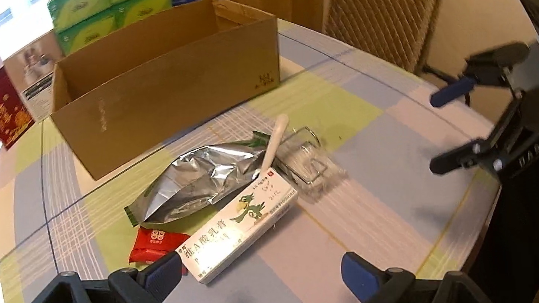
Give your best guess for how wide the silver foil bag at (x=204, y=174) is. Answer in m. Close to 0.061 m.
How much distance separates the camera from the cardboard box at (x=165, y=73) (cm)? Its depth is about 30.3 cm.
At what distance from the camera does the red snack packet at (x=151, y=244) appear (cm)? Somewhere near 25.5 cm.
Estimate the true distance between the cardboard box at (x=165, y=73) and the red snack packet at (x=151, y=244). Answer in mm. It comes to 199 mm.
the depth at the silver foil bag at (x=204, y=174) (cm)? About 28.8 cm from the camera.
